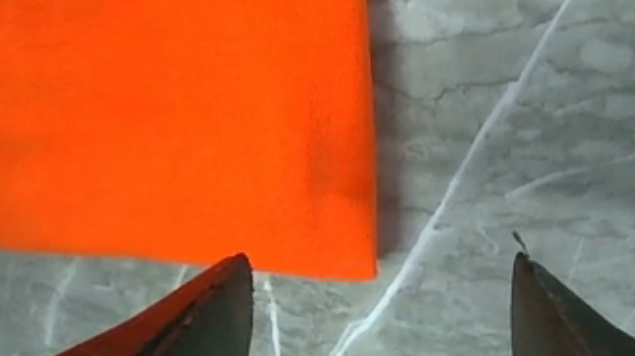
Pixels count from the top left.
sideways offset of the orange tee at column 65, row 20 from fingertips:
left 6.8 centimeters
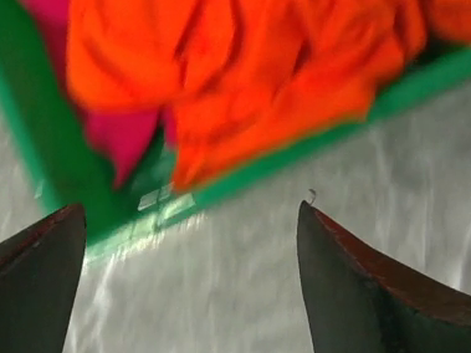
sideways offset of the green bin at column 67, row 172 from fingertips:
left 8.0 centimeters
